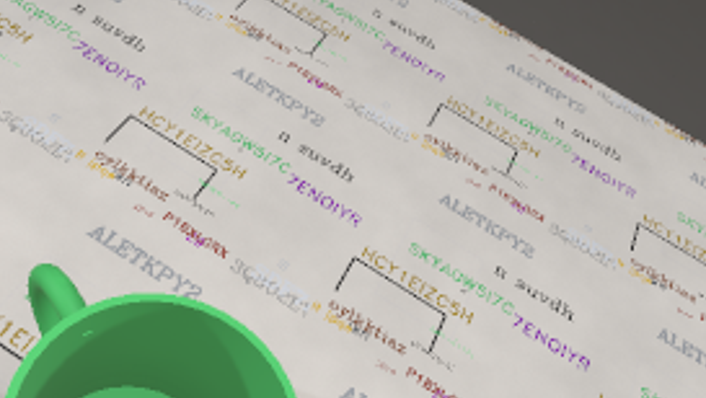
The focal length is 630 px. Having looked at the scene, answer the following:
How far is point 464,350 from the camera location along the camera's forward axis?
352mm

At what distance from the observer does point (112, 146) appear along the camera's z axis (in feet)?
1.09

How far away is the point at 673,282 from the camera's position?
449 millimetres

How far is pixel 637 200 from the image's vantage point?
48.3 centimetres

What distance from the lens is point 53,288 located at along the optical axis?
0.633ft

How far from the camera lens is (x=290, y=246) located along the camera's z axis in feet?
1.13

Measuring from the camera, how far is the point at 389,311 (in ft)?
1.14
